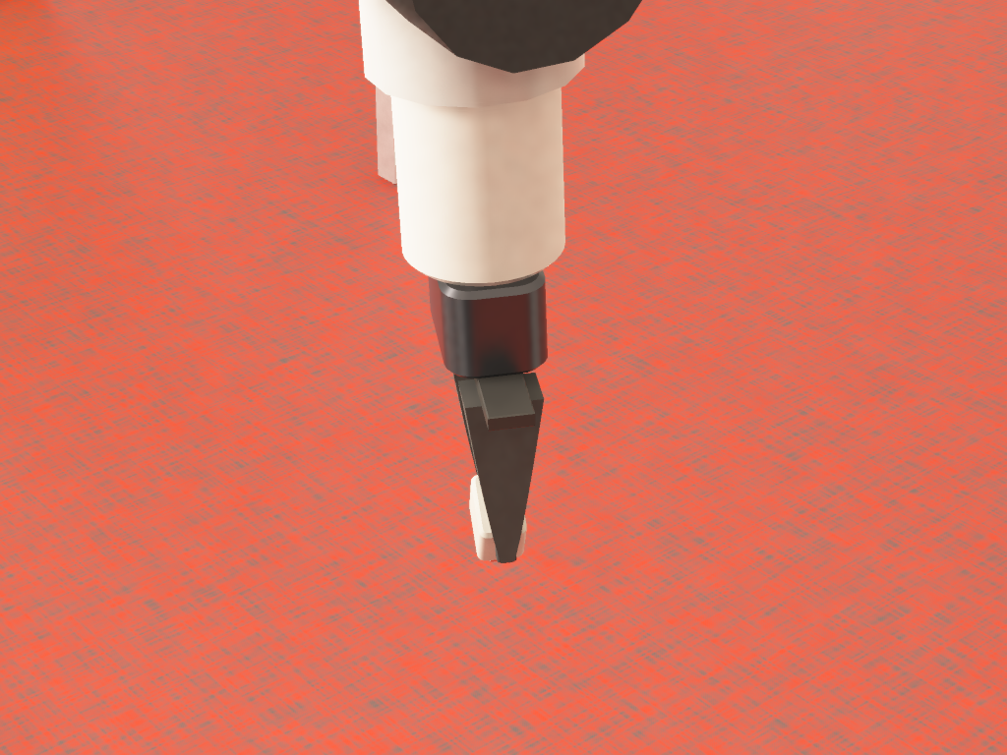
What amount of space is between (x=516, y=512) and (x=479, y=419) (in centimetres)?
5.3

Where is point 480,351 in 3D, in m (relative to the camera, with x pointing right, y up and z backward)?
(-0.009, 0.010, -0.793)

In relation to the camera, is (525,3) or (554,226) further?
(554,226)

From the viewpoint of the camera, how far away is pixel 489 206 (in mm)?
765

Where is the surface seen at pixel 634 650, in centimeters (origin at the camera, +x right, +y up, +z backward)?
(14.0, -29.1, -226.8)

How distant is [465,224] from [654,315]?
7.070ft

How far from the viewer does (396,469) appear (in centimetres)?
257.3

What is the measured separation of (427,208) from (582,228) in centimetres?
237.9

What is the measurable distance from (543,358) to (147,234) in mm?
2387

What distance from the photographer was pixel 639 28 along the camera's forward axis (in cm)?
384.8

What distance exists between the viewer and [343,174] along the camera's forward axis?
10.834ft

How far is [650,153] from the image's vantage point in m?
3.373

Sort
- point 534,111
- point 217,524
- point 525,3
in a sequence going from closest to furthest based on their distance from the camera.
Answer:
1. point 525,3
2. point 534,111
3. point 217,524

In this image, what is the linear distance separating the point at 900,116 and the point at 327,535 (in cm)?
148.9

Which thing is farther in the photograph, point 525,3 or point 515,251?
point 515,251

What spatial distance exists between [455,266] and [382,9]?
0.335 ft

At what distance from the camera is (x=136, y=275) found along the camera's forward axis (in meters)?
3.007

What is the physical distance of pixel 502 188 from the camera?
0.762 metres

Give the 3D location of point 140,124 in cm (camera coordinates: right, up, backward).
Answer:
(-59.3, 41.3, -346.7)

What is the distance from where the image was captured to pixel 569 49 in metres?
0.717

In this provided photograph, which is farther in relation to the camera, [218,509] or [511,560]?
[218,509]

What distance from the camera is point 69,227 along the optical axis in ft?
10.299

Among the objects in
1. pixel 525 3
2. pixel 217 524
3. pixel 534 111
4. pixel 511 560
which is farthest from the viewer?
pixel 217 524
